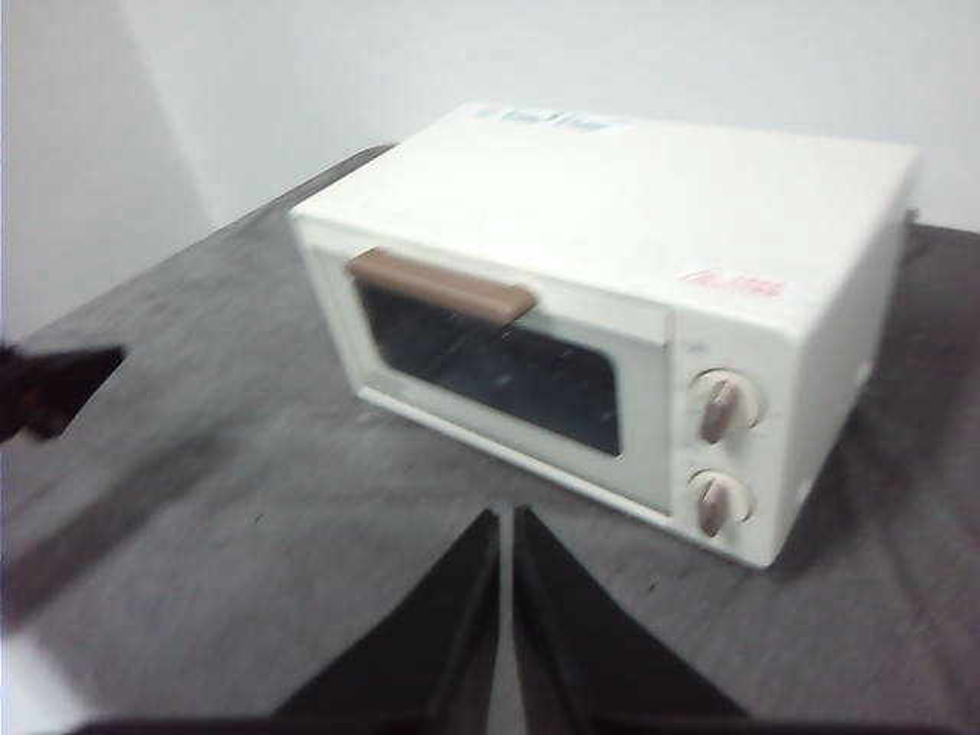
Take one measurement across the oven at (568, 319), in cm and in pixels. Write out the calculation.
Actual size ~ 27.8 cm
Endpoints: (507, 460), (655, 122)
Size in the image = sqrt((655 - 507)**2 + (460 - 122)**2) = 369 px
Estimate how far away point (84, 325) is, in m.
0.829
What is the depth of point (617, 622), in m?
0.083
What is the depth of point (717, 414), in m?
0.340
